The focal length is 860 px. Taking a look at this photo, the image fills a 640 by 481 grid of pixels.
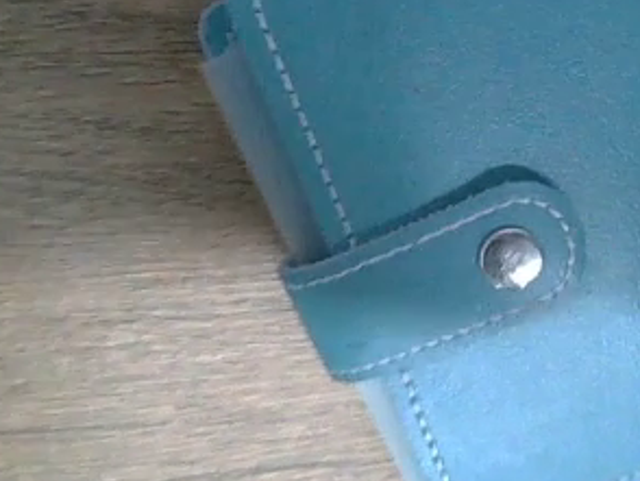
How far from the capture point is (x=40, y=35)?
141mm

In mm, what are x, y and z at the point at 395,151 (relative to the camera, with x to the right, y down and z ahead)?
(11, -13, 128)

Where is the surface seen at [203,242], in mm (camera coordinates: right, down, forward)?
(-19, 0, 150)

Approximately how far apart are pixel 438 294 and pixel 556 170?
0.026 metres

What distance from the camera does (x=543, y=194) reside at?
127 mm

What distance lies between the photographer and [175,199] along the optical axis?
14.8cm

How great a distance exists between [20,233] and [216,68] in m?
0.045

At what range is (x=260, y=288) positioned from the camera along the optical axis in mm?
153

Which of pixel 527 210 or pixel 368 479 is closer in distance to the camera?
pixel 527 210

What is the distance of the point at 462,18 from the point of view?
123 millimetres

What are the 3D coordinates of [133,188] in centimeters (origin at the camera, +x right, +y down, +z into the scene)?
(-3.0, -0.8, 14.7)

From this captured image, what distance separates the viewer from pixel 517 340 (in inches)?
5.31

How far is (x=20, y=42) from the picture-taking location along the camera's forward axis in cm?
14.1

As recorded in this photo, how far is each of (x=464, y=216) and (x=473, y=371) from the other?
0.026 metres

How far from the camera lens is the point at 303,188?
5.07 inches

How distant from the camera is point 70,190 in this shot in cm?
14.7

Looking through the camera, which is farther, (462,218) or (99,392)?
(99,392)

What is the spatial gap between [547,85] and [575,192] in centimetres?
1.7

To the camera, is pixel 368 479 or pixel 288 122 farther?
pixel 368 479

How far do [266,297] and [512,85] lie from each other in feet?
0.187

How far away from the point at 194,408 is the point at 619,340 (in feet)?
0.250
